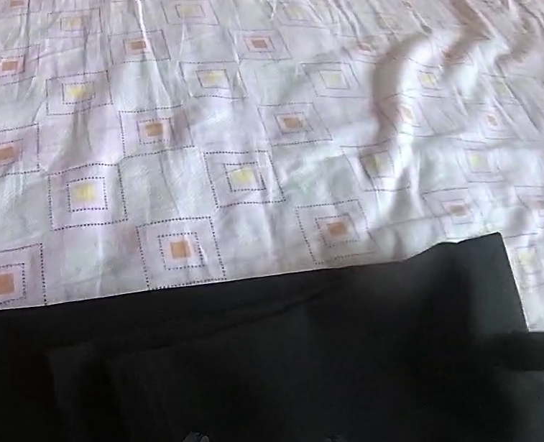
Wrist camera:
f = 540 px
What's the camera's distance to the bed @ column 128, row 131 in meters? Leave out the unit.

0.304

What's the distance from my viewpoint to the spot at column 410, row 139 in meters? Leave out the unit.

0.361

How far back from the lens is the spot at column 126, row 244 in meters? Leave out the unit.

0.261

What's the as-the-crow-flies distance from the spot at column 410, row 139 to the bed @ column 128, row 131 in meters? Leave out the unit.

0.186

The spot at column 349, row 198: more than 0.5 meters from the lens or not?

nope

distance camera the spot at column 261, row 215
(Unit: meters) Leave out the unit.

0.292

Looking at this photo, is the spot at column 458, row 269 farther from the camera than the spot at column 525, row 34?

nope

